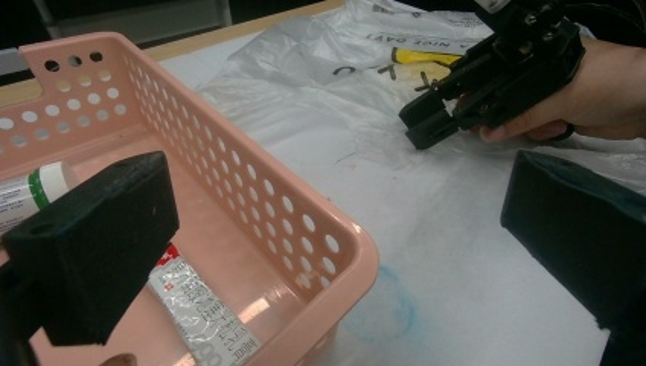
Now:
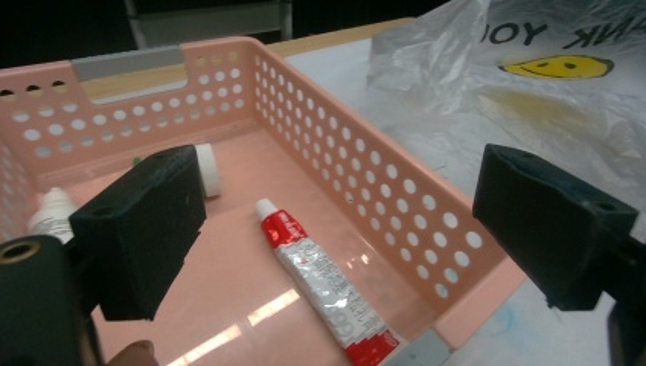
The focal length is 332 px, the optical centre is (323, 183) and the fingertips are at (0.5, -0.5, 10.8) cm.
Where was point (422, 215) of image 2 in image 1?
[287, 219]
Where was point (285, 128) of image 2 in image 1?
[167, 133]
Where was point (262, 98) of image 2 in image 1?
[142, 101]
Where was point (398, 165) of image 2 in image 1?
[254, 165]
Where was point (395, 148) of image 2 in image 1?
[248, 146]
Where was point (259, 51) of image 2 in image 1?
[123, 48]
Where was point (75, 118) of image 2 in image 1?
out of view
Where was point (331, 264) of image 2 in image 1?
[201, 286]
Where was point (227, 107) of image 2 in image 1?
[106, 115]
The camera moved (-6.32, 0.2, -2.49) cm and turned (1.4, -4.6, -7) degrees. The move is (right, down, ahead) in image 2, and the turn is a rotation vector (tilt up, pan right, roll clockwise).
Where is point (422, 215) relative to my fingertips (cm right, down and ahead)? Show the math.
Same point in image 1: (287, 219)
Lens distortion: small
With the camera's turn undone = (287, 219) rotated by (-1.4, 4.6, 7) degrees = (309, 224)
Shift in x = 309 - 422 = -113 px
Pixels from centre = 309 - 323 = -14 px
Depth = (focal length · move right - pixels from centre · move ahead) / shift = (332 · (-6.32) - (-14) · (-2.49)) / (-113) = (-2098.24 - 34.86) / (-113) = -2133.1 / (-113) = 18.9 cm
Right of the camera = (x - centre x) · depth / focal length = (422 - 323) · 18.9 / 332 = 5.6 cm
Down from the camera = (y - centre y) · depth / focal length = (215 - 183) · 18.9 / 332 = 1.8 cm
From the fingertips = (right, down, depth) - fingertips = (5.6, 1.8, 18.9) - (0.5, -0.5, 10.8) = (5.1, 2.3, 8.1) cm
Between the fingers? no
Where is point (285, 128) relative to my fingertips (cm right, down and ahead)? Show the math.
Same point in image 1: (167, 133)
Lens distortion: small
With the camera's turn undone = (167, 133) rotated by (-1.4, 4.6, 7) degrees = (205, 126)
Shift in x = 205 - 285 = -80 px
Pixels from centre = 205 - 323 = -118 px
Depth = (focal length · move right - pixels from centre · move ahead) / shift = (332 · (-6.32) - (-118) · (-2.49)) / (-80) = (-2098.24 - 293.82) / (-80) = -2392.06 / (-80) = 29.9 cm
Right of the camera = (x - centre x) · depth / focal length = (285 - 323) · 29.9 / 332 = -3.4 cm
Down from the camera = (y - centre y) · depth / focal length = (128 - 183) · 29.9 / 332 = -5.0 cm
From the fingertips = (right, down, depth) - fingertips = (-3.4, -5.0, 29.9) - (0.5, -0.5, 10.8) = (-3.9, -4.5, 19.1) cm
Between the fingers? no
